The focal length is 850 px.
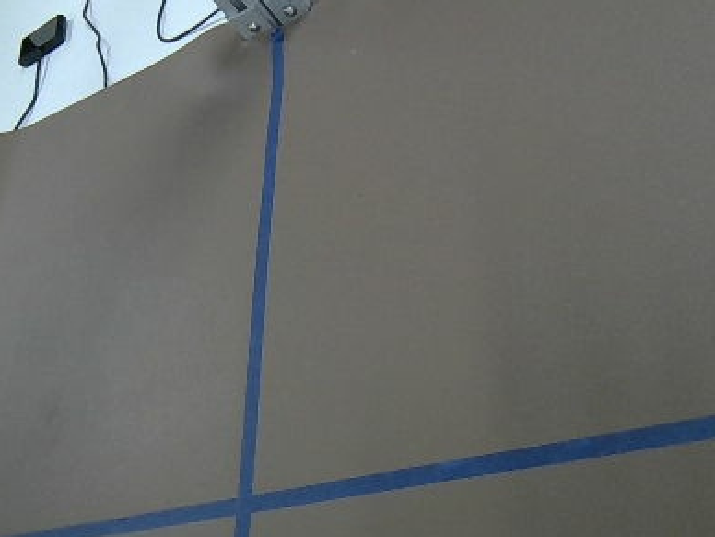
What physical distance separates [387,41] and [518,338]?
25.5 centimetres

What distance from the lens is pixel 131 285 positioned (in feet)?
2.00

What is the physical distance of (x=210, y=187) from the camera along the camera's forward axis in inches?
24.20

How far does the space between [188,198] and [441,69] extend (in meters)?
0.20

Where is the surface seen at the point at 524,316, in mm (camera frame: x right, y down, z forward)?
(84, 24, 428)

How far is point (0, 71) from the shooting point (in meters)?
1.15

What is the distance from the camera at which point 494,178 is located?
1.578 feet

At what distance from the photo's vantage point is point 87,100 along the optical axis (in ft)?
2.52

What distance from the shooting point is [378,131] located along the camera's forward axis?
549 millimetres

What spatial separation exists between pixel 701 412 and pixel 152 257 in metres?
0.40

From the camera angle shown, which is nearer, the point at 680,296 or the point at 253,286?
the point at 680,296

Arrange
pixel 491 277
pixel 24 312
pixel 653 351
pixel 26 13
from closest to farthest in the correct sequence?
pixel 653 351 → pixel 491 277 → pixel 24 312 → pixel 26 13

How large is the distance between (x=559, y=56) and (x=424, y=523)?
0.906 feet

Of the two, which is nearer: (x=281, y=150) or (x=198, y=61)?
(x=281, y=150)

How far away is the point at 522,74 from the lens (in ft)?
1.66

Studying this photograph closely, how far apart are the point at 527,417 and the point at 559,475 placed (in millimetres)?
33

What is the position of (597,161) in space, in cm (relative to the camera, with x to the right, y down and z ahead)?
(12.6, -5.6, 45.0)

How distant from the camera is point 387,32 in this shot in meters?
0.59

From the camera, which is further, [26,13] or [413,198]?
[26,13]

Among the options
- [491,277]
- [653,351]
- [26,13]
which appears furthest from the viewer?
[26,13]

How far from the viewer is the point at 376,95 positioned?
22.30 inches

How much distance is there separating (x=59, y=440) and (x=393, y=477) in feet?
0.87

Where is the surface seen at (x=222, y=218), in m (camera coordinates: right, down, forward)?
(-0.094, -0.034, 0.592)
